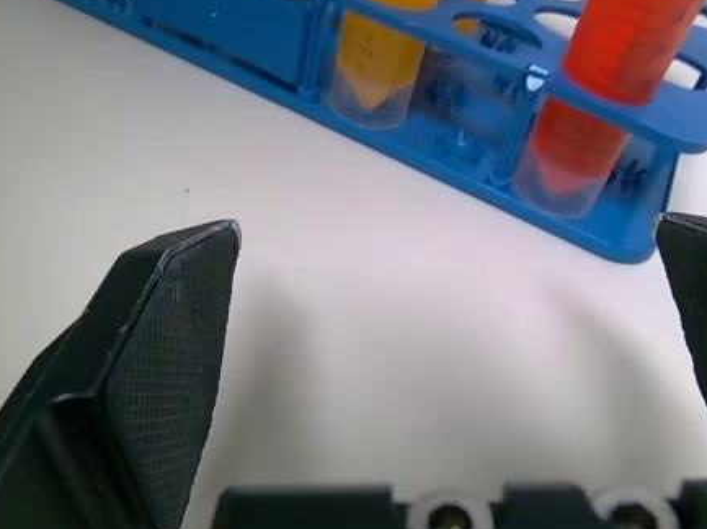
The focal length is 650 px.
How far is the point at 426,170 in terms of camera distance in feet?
0.660

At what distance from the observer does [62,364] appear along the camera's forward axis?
0.211 ft

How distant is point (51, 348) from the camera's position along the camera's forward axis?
0.068 meters

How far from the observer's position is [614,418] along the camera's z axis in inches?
5.56

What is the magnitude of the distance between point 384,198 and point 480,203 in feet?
0.101

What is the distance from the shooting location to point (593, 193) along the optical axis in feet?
0.630

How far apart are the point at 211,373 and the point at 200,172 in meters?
0.100

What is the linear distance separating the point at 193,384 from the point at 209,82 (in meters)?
0.156

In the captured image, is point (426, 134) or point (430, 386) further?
point (426, 134)

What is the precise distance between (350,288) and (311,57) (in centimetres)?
8.8

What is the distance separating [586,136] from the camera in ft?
0.586

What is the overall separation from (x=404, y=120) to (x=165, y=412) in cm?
15.7

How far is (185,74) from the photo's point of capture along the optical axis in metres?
0.217

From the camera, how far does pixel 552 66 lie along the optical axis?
178 millimetres

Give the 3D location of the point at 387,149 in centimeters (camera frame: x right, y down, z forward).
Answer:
(1.1, -3.7, 20.4)

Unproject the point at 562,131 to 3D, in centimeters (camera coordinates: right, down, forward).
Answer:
(6.0, -3.8, 18.1)

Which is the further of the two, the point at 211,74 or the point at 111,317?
the point at 211,74

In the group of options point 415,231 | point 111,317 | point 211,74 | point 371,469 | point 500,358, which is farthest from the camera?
point 211,74

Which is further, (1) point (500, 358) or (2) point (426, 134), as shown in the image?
(2) point (426, 134)

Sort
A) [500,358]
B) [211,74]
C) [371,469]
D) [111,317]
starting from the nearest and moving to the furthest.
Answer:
[111,317]
[371,469]
[500,358]
[211,74]

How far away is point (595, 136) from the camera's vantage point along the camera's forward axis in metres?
0.178

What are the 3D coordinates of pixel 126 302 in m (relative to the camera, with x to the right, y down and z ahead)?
(-0.024, 0.004, 0.071)
